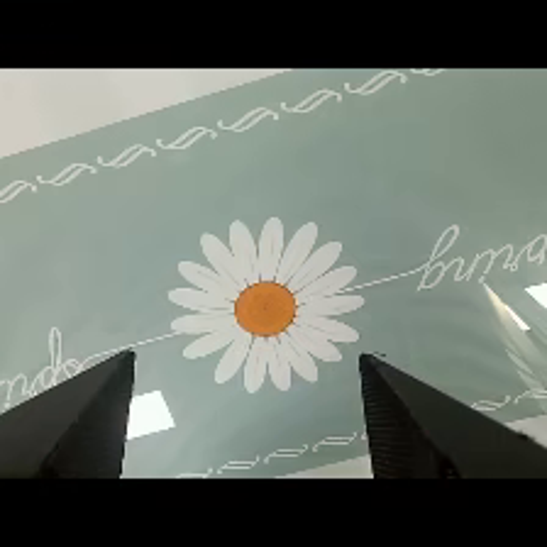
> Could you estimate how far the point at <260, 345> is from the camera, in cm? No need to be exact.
37 cm.
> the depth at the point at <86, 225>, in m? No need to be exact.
0.33 m.
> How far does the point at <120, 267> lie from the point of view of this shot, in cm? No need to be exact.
35 cm.
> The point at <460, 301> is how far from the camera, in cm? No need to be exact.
36 cm.
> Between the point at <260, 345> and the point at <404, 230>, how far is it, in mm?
113 mm.
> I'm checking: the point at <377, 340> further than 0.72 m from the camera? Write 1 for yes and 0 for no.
0
